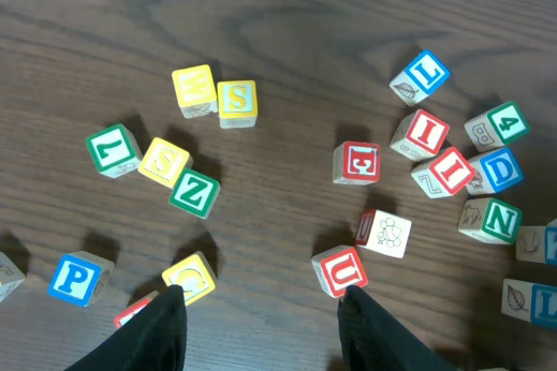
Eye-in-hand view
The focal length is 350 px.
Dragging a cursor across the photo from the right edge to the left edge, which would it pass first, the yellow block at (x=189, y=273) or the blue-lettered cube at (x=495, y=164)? The blue-lettered cube.
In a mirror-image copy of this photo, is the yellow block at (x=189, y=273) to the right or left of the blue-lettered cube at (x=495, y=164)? Right.
